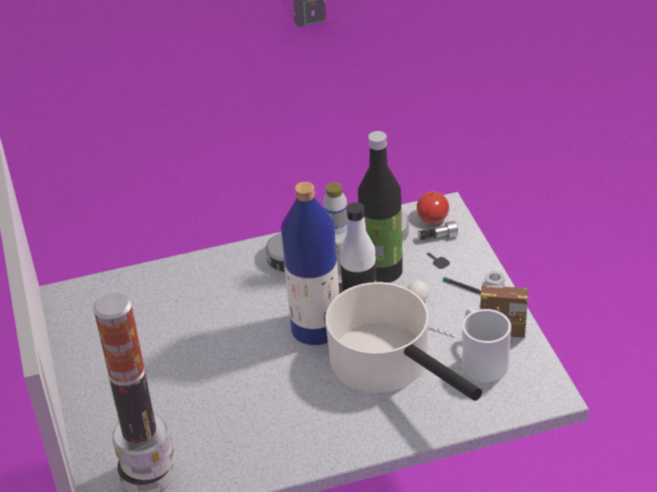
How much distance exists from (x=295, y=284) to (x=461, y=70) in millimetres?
2131

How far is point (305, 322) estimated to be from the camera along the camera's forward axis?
2.26 metres

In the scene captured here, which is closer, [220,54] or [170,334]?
[170,334]

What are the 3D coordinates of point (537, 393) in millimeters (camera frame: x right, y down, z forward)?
(343, 242, 2178)

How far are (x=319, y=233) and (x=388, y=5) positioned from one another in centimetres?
251.8

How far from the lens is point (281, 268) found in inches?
95.65

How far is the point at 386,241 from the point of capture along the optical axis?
7.664 feet

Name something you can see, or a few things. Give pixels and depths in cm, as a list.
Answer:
- bolt (439, 231): 247.0 cm
- mug (485, 344): 214.7 cm

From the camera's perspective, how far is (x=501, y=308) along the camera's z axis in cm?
224.1

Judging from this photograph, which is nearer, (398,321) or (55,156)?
(398,321)

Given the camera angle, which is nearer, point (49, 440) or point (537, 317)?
point (49, 440)

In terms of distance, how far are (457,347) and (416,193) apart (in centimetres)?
149.5

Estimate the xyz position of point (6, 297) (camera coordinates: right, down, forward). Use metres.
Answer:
(-0.845, 0.135, 3.484)

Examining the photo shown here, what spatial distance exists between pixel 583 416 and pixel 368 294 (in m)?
0.41

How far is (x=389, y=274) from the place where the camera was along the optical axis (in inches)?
94.02

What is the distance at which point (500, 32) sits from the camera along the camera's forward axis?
434.9cm

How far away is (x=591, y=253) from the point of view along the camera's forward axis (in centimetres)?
349.3

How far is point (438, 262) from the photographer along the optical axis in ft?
7.98
